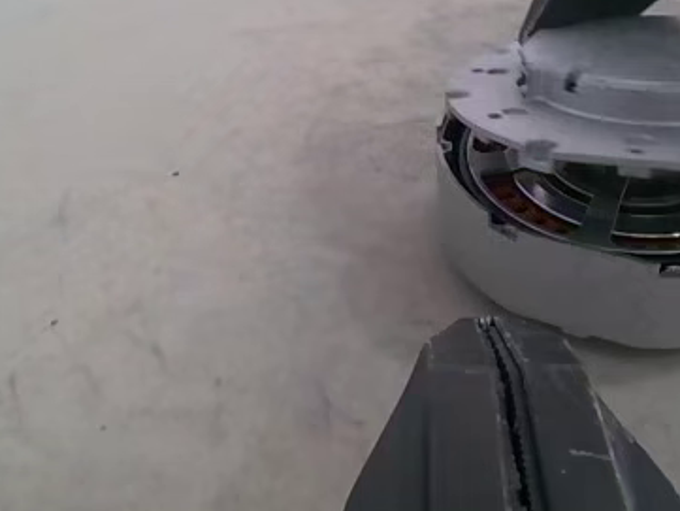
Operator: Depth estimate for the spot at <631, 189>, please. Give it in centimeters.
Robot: Roughly 13.4 centimeters
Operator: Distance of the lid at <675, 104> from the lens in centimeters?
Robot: Roughly 13.1 centimeters
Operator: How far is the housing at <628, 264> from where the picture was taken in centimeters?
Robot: Roughly 12.1 centimeters
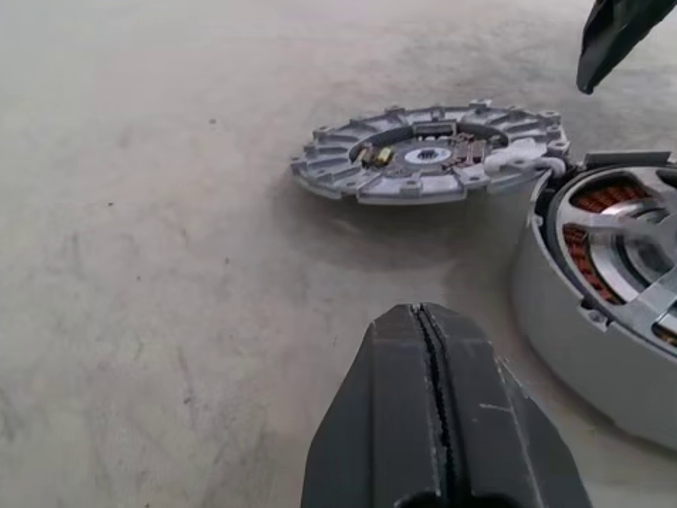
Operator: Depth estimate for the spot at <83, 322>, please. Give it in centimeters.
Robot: Roughly 12.7 centimeters
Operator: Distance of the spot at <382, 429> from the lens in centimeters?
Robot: Roughly 6.1 centimeters
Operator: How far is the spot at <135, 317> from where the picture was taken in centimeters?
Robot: Roughly 12.9 centimeters
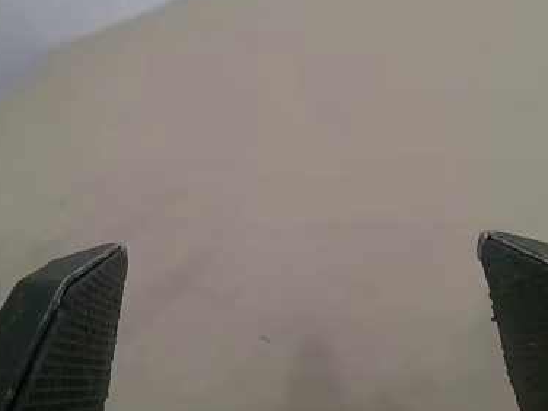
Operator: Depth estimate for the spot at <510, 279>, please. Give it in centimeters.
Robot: Roughly 9.3 centimeters
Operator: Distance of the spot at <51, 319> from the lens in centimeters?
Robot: Roughly 6.9 centimeters
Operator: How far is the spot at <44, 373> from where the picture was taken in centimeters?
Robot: Roughly 6.5 centimeters
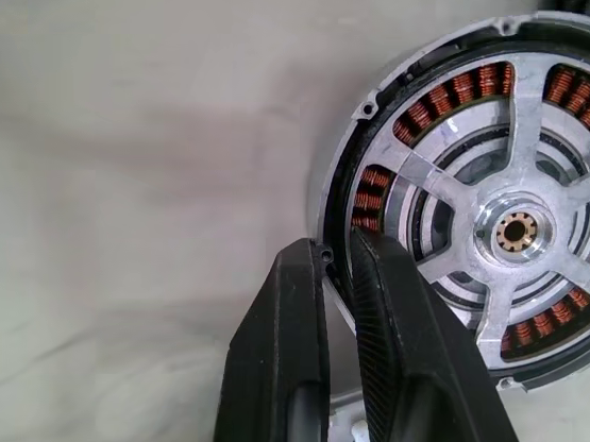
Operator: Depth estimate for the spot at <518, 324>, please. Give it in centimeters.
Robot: Roughly 11.4 centimeters
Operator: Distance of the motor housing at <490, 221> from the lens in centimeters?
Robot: Roughly 10.1 centimeters
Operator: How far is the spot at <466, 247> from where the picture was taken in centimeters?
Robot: Roughly 10.3 centimeters
